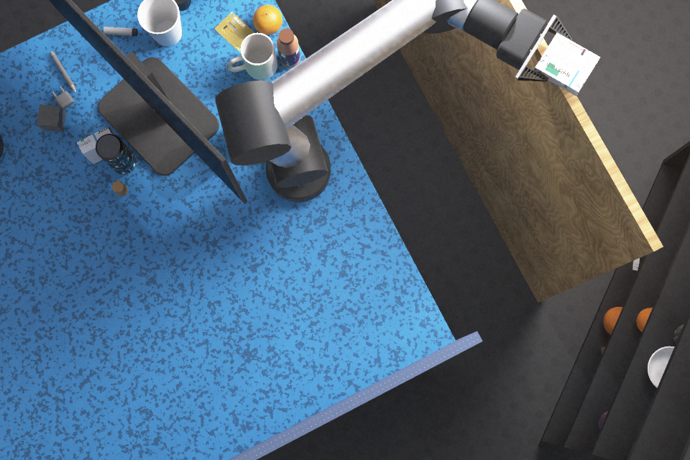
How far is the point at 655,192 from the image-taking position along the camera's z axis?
8.991 ft

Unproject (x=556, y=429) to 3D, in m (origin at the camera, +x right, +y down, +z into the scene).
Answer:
(0.586, 0.552, 2.630)

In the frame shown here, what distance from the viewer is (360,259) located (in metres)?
1.94

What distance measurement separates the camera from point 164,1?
76.69 inches

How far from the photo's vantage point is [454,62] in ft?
7.64

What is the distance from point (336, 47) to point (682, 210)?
1.26 metres

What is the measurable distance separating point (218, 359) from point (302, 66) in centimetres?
65.2

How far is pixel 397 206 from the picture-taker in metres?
2.75

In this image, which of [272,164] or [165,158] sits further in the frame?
[165,158]

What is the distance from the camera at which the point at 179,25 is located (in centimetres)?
195.1

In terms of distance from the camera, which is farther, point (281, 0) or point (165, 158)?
point (281, 0)

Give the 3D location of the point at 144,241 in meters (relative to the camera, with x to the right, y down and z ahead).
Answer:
(-0.411, 0.024, 1.949)

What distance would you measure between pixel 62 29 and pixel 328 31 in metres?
1.00

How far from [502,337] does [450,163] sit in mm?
524

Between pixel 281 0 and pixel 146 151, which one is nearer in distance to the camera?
pixel 146 151

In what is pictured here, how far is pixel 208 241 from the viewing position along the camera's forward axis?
6.395 ft

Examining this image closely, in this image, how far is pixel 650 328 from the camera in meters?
2.14
